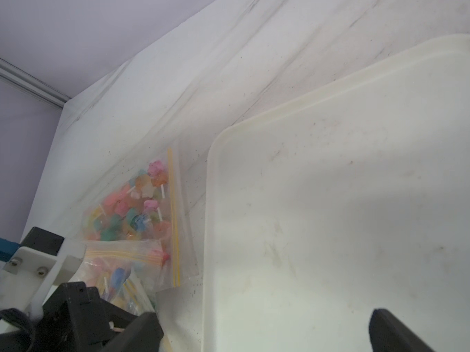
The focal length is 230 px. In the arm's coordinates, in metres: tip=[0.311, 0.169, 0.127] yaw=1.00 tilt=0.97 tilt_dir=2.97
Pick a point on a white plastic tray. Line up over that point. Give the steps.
White plastic tray: at (394, 194)
Going straight down, the gripper lands at: (330, 310)
Error right in the image ≈ 0.059 m
Error up in the image ≈ 0.080 m
Image right, in the arm's axes = (cos(yaw), sin(yaw)) = (cos(1.00), sin(1.00)) = (0.540, 0.841)
Image up, in the arm's axes = (-sin(yaw), cos(yaw)) = (-0.841, 0.540)
Move = error right × image right + error up × image up = 0.059 × (0.540, 0.841) + 0.080 × (-0.841, 0.540) = (-0.035, 0.093) m
Target = tip + move = (0.311, 0.169) + (-0.035, 0.093) = (0.276, 0.262) m
Distance to move = √((-0.035)² + 0.093²) = 0.099 m
Already lined up (within 0.02 m)? 0.099 ≥ 0.02, so no
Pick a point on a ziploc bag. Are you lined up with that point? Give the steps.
Ziploc bag: at (139, 213)
Going straight down, the gripper lands at: (330, 310)
Error right in the image ≈ -0.241 m
Error up in the image ≈ 0.105 m
Image right, in the arm's axes = (cos(yaw), sin(yaw)) = (cos(1.00), sin(1.00)) = (0.540, 0.841)
Image up, in the arm's axes = (-sin(yaw), cos(yaw)) = (-0.841, 0.540)
Move = error right × image right + error up × image up = -0.241 × (0.540, 0.841) + 0.105 × (-0.841, 0.540) = (-0.218, -0.146) m
Target = tip + move = (0.311, 0.169) + (-0.218, -0.146) = (0.093, 0.023) m
Distance to move = √((-0.218)² + (-0.146)²) = 0.262 m
Lined up (within 0.02 m)? 0.262 ≥ 0.02, so no
